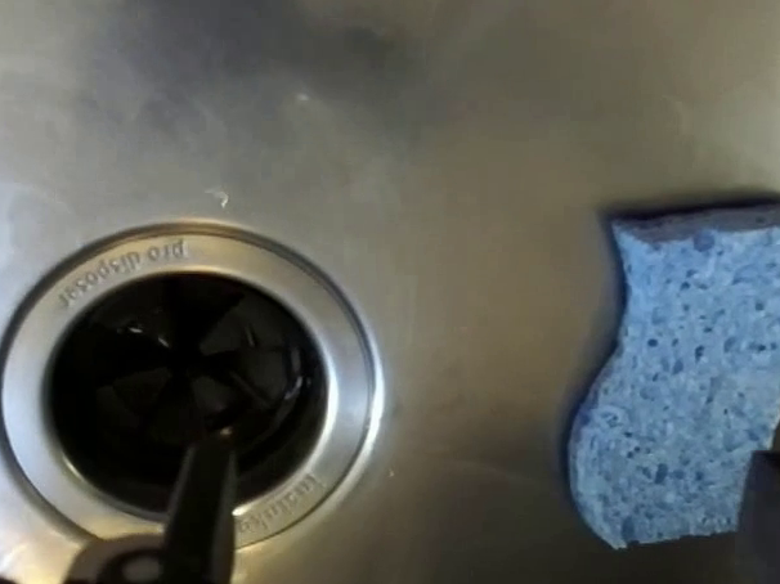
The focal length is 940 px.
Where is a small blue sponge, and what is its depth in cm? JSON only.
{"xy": [734, 273], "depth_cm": 27.9}
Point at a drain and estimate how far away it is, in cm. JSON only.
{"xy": [184, 341], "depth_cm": 32.1}
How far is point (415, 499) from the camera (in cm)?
32.5
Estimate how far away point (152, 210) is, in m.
0.264
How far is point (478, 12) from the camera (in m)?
0.251
